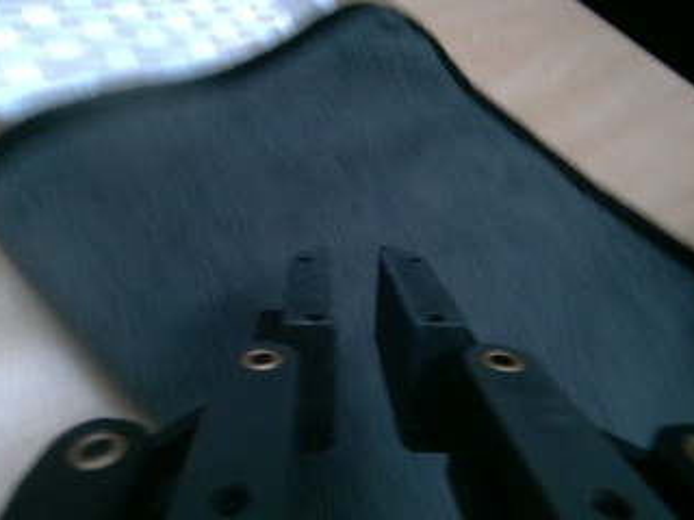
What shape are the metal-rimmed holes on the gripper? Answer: Round
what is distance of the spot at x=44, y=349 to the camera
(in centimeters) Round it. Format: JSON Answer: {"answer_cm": 11}
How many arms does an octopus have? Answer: Eight arms
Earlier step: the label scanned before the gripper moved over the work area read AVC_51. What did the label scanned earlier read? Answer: The label read AVC_51.
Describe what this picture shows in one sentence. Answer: A black two-fingered gripper is held over a dark blue-grey cloth on a light wooden surface, with a pale checkered item at the top left.
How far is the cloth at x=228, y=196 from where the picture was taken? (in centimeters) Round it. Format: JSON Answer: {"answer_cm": 13}
